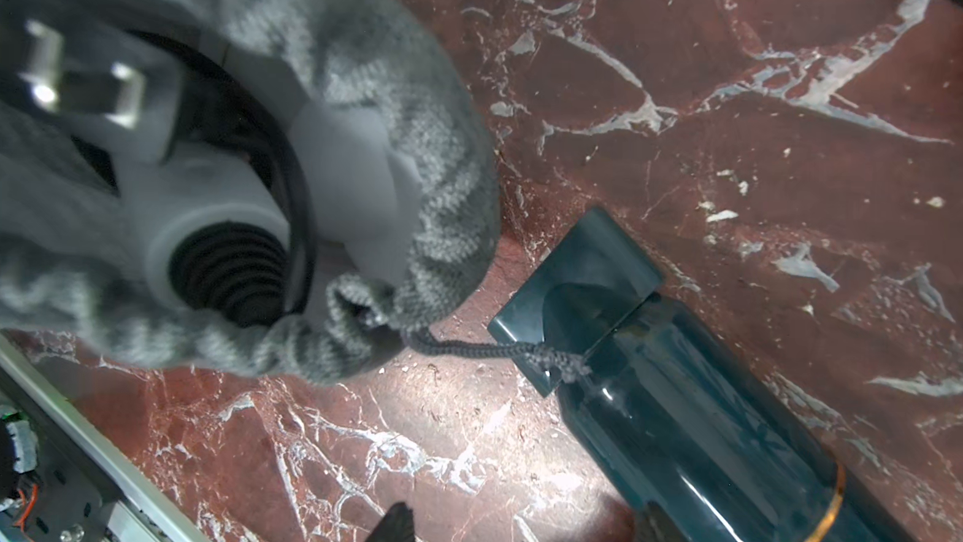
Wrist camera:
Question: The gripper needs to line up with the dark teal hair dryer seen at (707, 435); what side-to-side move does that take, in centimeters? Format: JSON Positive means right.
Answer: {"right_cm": 5.9}

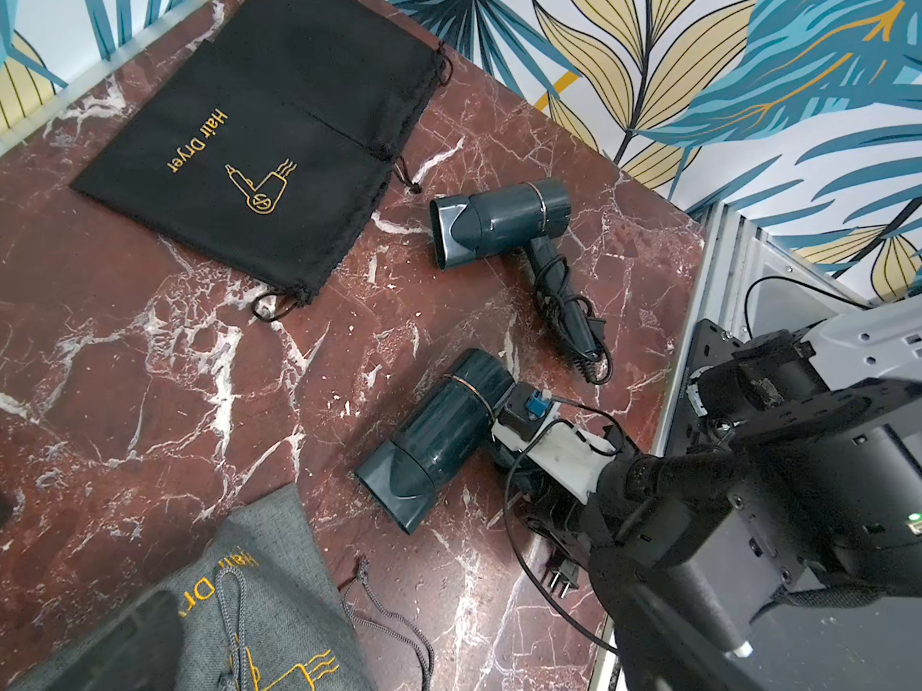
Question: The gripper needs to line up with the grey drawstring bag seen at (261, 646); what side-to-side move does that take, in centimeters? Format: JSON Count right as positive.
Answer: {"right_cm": -8.9}

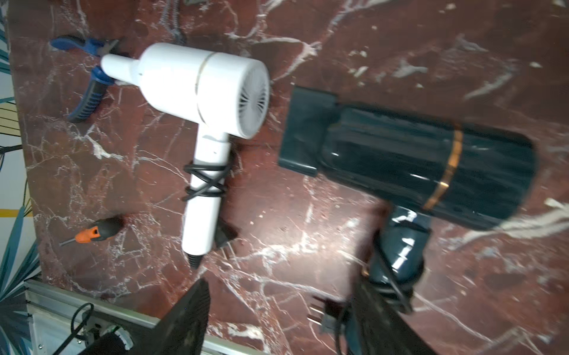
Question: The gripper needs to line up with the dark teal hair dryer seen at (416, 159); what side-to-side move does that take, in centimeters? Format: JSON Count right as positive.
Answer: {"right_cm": 8.7}

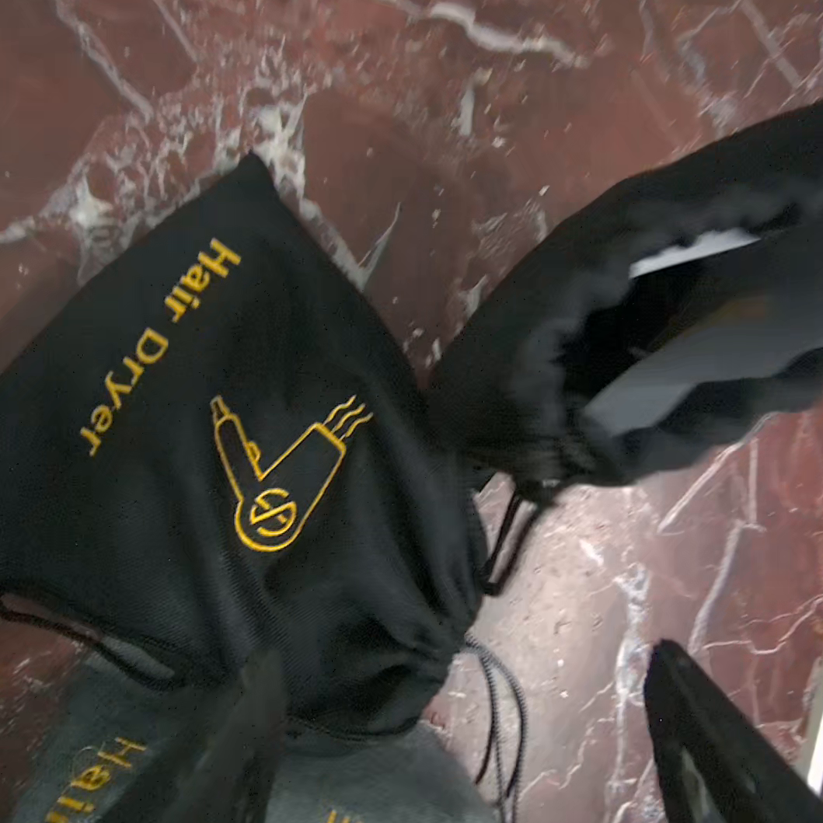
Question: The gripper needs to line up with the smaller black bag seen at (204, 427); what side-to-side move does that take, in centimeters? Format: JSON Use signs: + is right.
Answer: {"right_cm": -9.9}

